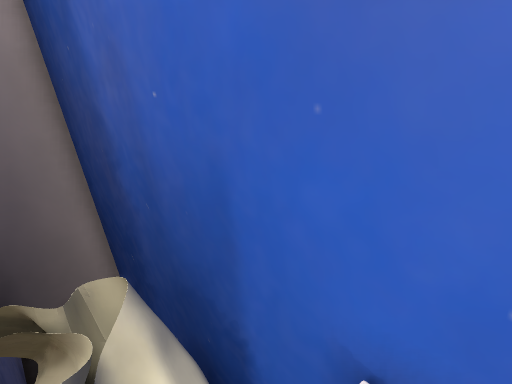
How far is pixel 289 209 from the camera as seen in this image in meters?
0.196

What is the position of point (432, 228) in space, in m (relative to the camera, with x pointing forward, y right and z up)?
(0.131, 0.072, -0.015)

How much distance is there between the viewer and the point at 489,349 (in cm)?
13.0

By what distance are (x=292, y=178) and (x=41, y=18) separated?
52.1cm

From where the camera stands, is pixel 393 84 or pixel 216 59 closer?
pixel 393 84

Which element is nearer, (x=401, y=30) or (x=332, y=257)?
(x=401, y=30)

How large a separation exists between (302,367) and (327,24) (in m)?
0.238

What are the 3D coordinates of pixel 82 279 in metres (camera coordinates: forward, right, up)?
(0.708, -0.382, -0.192)

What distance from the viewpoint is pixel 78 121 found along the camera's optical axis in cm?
53.4

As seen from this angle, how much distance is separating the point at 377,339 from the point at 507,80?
0.140m

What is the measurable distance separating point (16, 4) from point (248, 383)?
2.201 feet

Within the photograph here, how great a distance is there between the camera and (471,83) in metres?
0.103

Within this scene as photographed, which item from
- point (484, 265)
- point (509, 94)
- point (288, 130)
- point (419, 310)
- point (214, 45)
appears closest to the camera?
point (509, 94)

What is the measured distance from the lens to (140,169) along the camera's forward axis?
14.96 inches

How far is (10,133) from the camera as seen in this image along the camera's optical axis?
22.24 inches

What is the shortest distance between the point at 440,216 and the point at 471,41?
2.46 inches

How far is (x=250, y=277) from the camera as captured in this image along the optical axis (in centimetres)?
26.5

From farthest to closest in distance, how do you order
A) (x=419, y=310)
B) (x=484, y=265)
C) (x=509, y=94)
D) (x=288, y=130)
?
(x=288, y=130) → (x=419, y=310) → (x=484, y=265) → (x=509, y=94)

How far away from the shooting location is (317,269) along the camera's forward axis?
0.195 meters

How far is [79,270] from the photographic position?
69.9 centimetres

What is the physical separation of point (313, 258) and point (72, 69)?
444 millimetres

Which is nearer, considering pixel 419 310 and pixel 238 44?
pixel 419 310

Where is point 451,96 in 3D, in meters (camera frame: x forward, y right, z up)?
(0.109, 0.066, 0.032)
